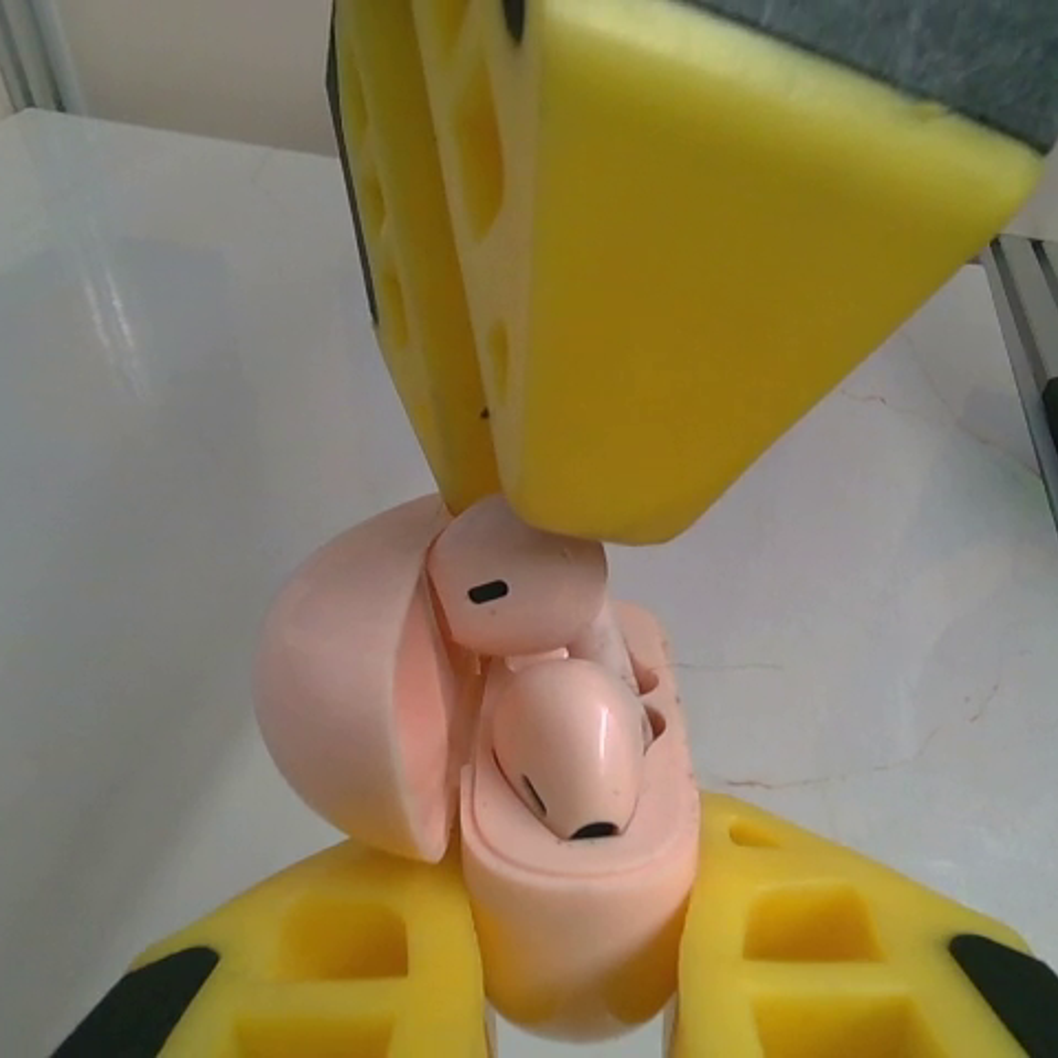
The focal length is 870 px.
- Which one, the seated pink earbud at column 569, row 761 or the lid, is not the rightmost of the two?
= the lid
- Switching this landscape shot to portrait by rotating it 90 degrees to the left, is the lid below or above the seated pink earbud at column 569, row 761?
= below
